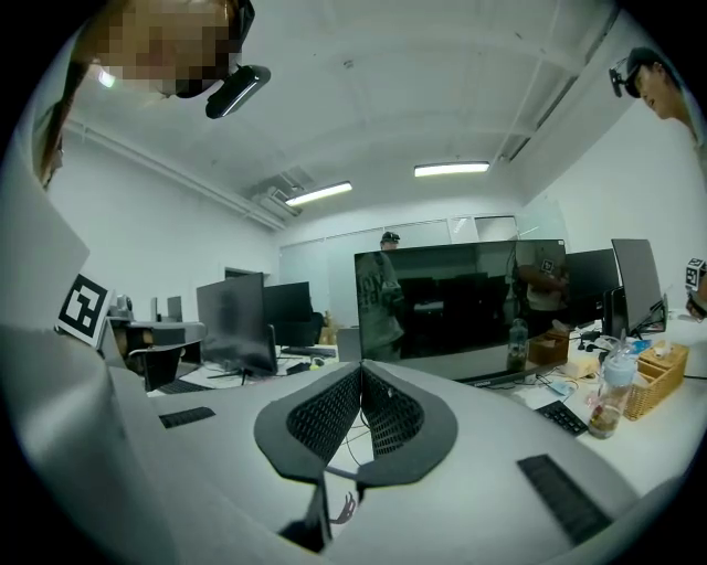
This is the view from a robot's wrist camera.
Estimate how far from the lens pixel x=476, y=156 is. around 244.7 centimeters
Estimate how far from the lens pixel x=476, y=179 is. around 265.5 centimeters
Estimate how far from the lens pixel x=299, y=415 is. around 5.7 centimeters
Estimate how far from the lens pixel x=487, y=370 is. around 32.7 centimeters
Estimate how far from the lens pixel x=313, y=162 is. around 273.4 centimeters
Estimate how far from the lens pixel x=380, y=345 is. around 39.0 centimeters
